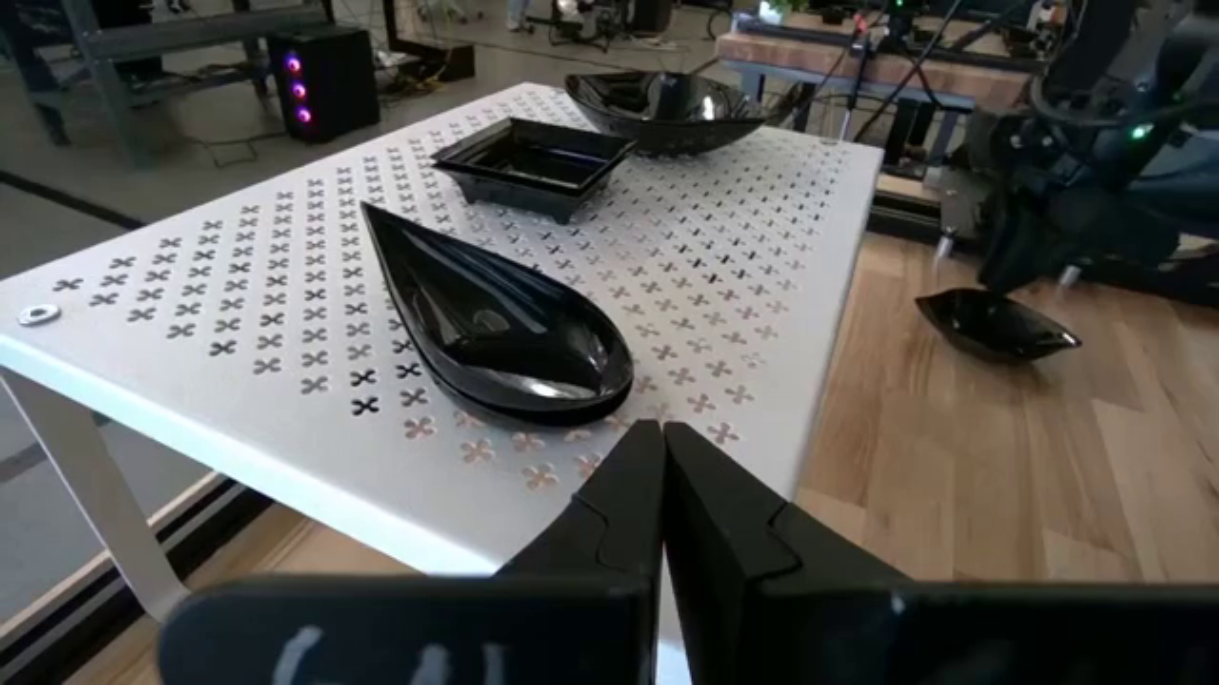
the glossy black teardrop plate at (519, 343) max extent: 6.5 cm
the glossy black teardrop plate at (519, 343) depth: 16.1 cm
